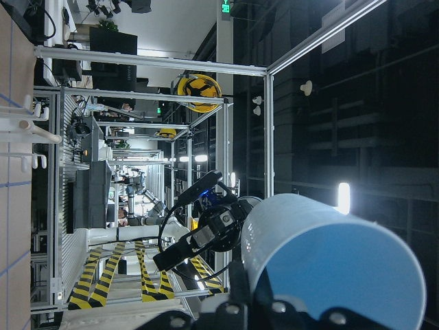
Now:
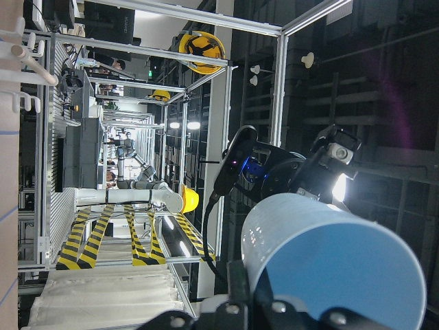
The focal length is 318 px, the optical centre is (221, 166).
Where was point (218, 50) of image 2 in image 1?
[214, 89]
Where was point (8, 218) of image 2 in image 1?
[20, 262]
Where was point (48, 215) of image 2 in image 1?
[60, 256]
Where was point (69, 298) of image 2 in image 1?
out of view
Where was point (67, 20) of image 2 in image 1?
[75, 75]
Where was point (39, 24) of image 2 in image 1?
[49, 80]
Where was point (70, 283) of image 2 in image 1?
[84, 324]
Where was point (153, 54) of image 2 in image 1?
[154, 98]
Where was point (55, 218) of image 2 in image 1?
[68, 258]
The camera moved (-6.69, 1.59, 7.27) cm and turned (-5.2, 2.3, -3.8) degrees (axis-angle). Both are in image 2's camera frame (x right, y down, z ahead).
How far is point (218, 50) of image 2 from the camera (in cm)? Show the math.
In image 1: (214, 89)
Lens distortion: small
With the camera's turn undone = (214, 89) rotated by (5.2, -2.3, 3.8) degrees = (207, 57)
Parallax in x = 207 - 218 = -11 px
Pixels from centre = 207 - 221 = -14 px
Depth = (focal length * move right - pixels from centre * move ahead) / parallax = (318 * (-6.69) - (-14) * 7.27) / (-11) = (-2127.42 - (-101.78)) / (-11) = -2025.64 / (-11) = 184.1 cm
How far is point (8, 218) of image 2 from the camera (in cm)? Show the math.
In image 1: (20, 262)
Lens distortion: small
With the camera's turn undone = (20, 262) rotated by (5.2, -2.3, 3.8) degrees = (1, 220)
Parallax in x = 1 - 8 = -7 px, too small to triangulate
Depth ≈ 95.8 cm
